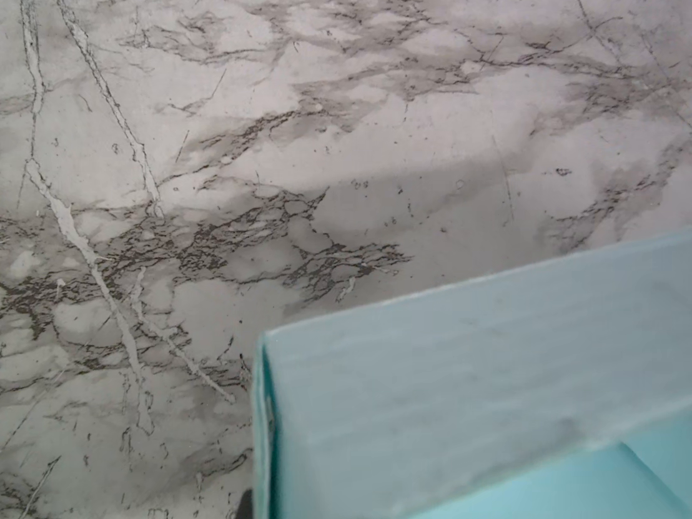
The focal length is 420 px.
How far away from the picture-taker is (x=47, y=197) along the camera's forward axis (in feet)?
0.67

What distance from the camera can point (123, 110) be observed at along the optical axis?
0.23 meters

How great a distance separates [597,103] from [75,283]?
32.8 cm

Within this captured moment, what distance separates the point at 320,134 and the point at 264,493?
0.691 ft

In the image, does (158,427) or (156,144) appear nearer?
(158,427)

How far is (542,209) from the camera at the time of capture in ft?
0.87

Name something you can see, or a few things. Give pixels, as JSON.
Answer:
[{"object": "paper box", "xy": [496, 346]}]

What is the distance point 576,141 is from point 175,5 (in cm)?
26.7

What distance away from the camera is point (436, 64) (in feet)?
0.95

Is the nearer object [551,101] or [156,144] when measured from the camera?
[156,144]

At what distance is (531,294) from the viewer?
3.63 inches

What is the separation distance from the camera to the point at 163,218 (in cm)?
21.4

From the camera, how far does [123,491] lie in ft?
0.54

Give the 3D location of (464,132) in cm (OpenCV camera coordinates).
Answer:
(6.8, -7.1, 27.4)

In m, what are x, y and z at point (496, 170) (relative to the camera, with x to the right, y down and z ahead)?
(0.085, -0.048, 0.268)

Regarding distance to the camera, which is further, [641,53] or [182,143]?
[641,53]

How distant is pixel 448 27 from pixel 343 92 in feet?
0.30

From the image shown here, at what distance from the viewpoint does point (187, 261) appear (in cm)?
20.8
